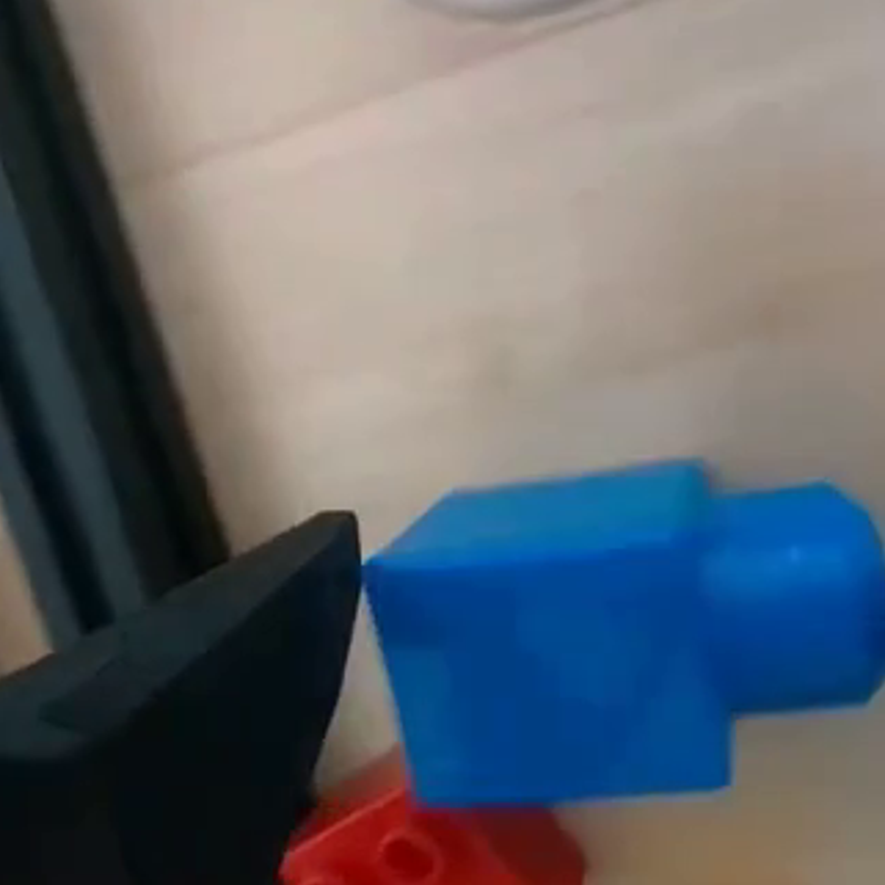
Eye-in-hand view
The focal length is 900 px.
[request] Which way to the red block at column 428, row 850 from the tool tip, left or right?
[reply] Left
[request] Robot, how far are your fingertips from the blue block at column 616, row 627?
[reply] Around 0.6 inches
